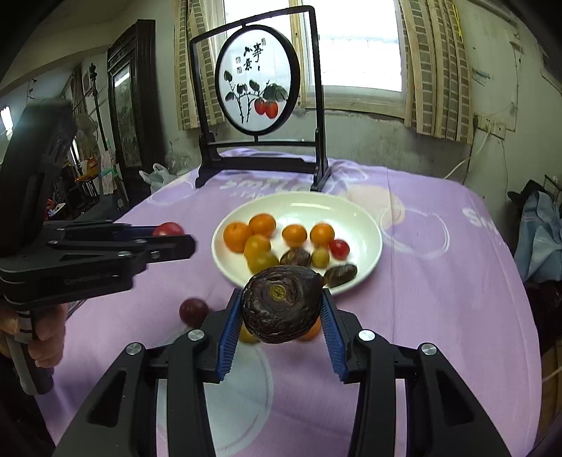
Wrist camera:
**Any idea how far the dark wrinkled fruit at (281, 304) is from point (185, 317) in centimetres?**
about 17.3 cm

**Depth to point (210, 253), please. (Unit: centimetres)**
about 34.7 cm

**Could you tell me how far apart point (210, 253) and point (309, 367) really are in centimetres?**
about 23.8 cm

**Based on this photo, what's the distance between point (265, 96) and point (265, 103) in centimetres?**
about 2.0 cm

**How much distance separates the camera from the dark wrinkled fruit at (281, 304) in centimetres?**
about 10.6 cm

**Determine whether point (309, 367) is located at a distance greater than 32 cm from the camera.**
no

